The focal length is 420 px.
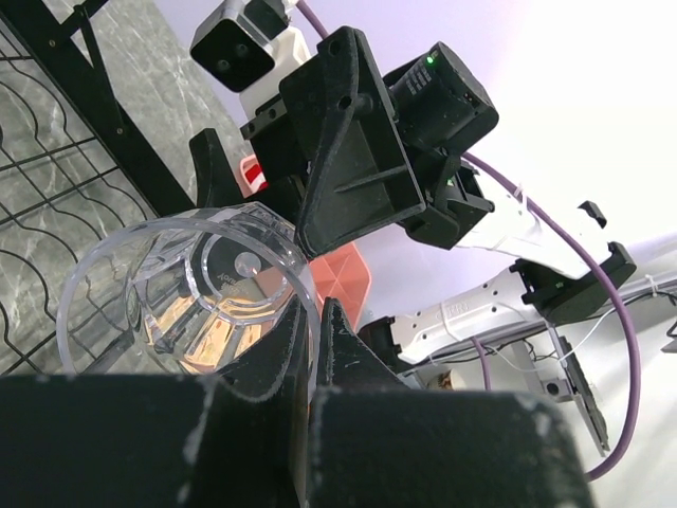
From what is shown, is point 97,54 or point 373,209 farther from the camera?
point 97,54

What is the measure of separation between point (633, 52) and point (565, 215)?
42.3 centimetres

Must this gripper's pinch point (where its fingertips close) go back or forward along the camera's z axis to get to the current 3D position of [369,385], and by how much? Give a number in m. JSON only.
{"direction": "back", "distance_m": 0.116}

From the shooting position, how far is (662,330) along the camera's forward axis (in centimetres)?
79.5

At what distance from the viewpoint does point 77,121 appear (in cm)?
44.9

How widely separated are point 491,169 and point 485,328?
243mm

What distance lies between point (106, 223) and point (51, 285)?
9.6cm

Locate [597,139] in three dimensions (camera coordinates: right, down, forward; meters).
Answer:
(0.449, -0.203, 0.708)

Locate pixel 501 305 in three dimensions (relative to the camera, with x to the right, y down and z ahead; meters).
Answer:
(0.207, 0.061, 0.519)

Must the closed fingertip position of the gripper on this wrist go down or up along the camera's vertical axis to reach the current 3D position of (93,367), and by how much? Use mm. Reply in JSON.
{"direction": "down", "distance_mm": 22}

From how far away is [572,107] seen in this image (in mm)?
690

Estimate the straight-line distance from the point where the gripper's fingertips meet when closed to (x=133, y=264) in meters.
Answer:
0.075

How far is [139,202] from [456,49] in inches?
21.46

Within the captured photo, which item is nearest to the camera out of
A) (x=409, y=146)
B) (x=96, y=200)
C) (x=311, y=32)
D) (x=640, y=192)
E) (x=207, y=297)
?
(x=207, y=297)

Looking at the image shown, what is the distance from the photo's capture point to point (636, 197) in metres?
0.745

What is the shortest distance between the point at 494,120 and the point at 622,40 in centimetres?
53.2

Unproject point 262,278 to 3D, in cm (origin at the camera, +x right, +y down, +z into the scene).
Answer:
(-3.2, 1.0, 18.2)

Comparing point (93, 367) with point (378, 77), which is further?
point (378, 77)

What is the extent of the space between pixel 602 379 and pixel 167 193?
88.7 centimetres

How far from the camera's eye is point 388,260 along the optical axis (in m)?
0.894

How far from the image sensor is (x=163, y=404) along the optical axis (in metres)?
0.033

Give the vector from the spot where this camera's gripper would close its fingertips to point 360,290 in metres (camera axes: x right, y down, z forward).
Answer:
(0.048, 0.044, 0.610)

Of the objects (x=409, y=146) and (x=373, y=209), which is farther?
(x=409, y=146)

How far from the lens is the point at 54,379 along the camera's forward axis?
0.034 meters

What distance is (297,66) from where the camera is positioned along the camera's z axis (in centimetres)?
25.2

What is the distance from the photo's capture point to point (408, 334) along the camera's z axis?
1.908 feet

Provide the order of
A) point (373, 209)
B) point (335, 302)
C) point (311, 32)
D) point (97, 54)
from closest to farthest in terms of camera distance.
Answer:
point (335, 302), point (373, 209), point (97, 54), point (311, 32)
